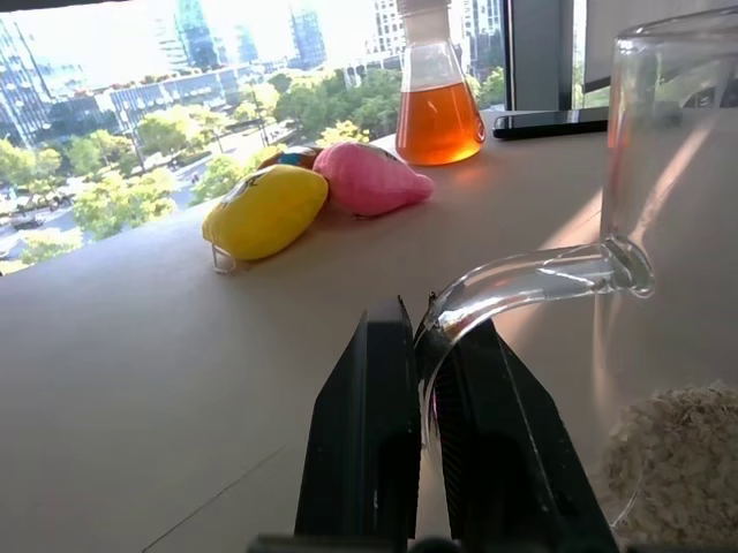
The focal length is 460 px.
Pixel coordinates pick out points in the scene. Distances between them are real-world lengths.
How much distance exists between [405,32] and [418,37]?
2.2 centimetres

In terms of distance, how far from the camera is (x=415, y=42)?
0.44 meters

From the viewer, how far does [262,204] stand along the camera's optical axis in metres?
0.34

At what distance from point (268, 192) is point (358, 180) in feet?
0.25

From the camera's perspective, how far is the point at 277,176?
343 millimetres

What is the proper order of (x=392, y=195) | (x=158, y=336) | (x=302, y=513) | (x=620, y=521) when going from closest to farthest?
1. (x=302, y=513)
2. (x=620, y=521)
3. (x=158, y=336)
4. (x=392, y=195)

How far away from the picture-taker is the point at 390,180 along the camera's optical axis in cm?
38.0

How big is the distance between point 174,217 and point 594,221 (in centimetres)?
40.7

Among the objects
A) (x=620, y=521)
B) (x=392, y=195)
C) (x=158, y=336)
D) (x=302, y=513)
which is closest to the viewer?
(x=302, y=513)

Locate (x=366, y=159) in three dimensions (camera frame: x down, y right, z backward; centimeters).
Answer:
(-10.0, -0.5, -37.9)

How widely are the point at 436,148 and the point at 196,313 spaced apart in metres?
0.30

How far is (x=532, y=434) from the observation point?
0.204ft

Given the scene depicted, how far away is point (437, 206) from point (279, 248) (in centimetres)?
13.7

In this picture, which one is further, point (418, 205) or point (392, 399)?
point (418, 205)

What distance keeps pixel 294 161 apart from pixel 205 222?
0.10m

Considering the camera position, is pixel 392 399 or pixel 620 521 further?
pixel 620 521

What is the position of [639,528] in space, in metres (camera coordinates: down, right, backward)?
(0.062, 0.067, -0.116)

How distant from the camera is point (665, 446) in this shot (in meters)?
0.12

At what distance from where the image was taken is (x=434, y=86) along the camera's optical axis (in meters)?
0.46

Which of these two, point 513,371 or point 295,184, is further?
point 295,184

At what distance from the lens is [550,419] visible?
0.07 meters

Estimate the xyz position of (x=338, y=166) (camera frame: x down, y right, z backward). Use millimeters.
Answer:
(-95, -27, -379)

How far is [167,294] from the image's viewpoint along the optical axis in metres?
0.33
